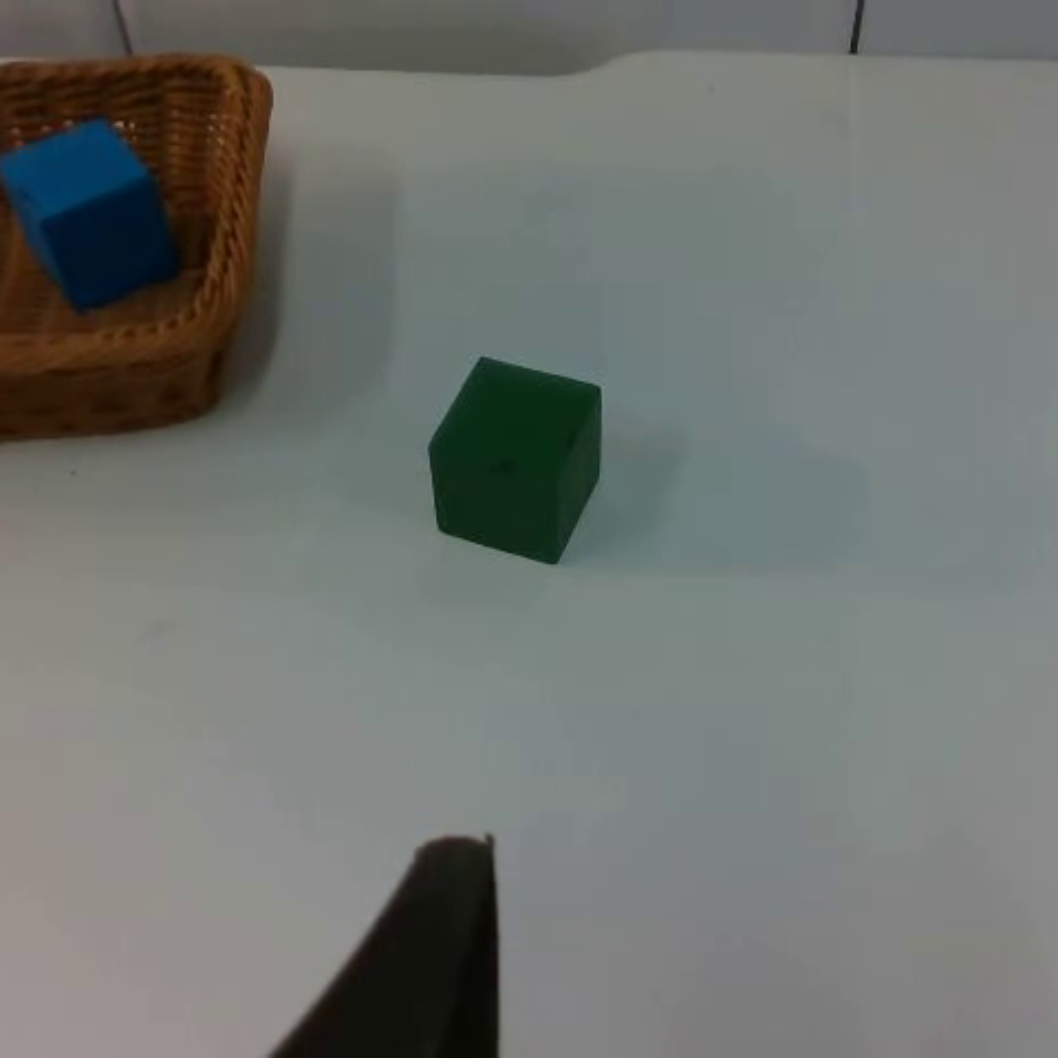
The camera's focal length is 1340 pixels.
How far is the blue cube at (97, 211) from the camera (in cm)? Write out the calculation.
Real size ≈ 5.6 cm
Edges: (28, 240), (154, 189)
Apparent size = √((154 − 28)² + (240 − 189)²) = 136 px
Depth = focal length × real size / apparent size = 1340 × 5.6 / 136 = 55.2 cm
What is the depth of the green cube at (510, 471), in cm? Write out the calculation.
Real size ≈ 6.6 cm
Edges: (491, 545), (538, 370)
Apparent size = √((538 − 491)² + (545 − 370)²) = 181 px
Depth = focal length × real size / apparent size = 1340 × 6.6 / 181 = 48.9 cm
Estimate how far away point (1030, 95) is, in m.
0.683
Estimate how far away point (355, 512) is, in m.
0.513
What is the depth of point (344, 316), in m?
0.586
